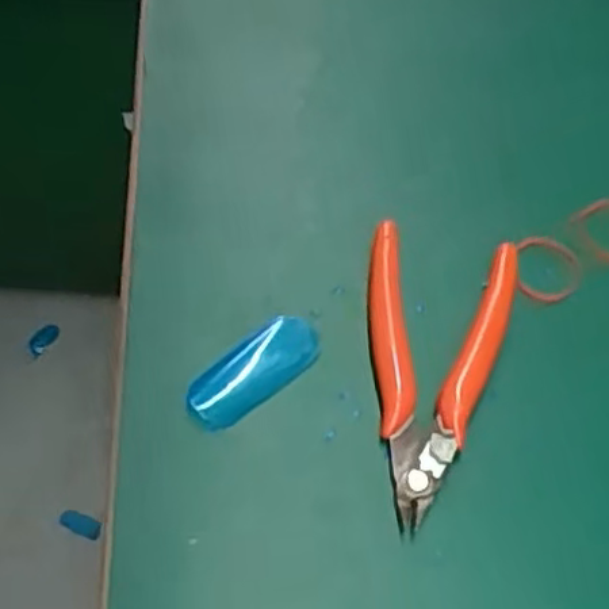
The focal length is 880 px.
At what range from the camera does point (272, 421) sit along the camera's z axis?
12.96 inches

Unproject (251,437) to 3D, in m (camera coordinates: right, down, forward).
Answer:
(-0.020, 0.050, 0.326)

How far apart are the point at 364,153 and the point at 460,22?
3.99 inches

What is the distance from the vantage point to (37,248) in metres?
1.085

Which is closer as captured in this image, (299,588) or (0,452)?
(299,588)

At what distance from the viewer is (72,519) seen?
1086mm

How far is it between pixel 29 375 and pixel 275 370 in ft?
2.992

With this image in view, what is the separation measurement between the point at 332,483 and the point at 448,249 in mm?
114

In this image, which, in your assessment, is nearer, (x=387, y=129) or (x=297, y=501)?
(x=297, y=501)

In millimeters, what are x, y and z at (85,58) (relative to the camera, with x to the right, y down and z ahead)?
(-184, -206, 747)

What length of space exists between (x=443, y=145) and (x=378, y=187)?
4.1cm

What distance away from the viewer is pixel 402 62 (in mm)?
434

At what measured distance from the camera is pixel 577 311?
1.184 feet

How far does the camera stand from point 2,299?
1.246m

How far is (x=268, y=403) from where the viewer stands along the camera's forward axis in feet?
1.090

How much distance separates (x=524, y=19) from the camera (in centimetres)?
45.3

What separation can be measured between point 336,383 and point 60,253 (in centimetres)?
83.0

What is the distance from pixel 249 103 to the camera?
41.0cm

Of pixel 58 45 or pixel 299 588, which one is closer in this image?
pixel 299 588

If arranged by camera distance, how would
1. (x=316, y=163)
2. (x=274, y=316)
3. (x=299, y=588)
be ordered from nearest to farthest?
(x=299, y=588) → (x=274, y=316) → (x=316, y=163)

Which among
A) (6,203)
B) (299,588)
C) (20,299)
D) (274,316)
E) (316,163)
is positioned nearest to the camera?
(299,588)

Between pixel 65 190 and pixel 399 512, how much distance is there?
2.284 ft

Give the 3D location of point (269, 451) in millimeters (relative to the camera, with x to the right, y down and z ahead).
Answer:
(-13, 55, 323)
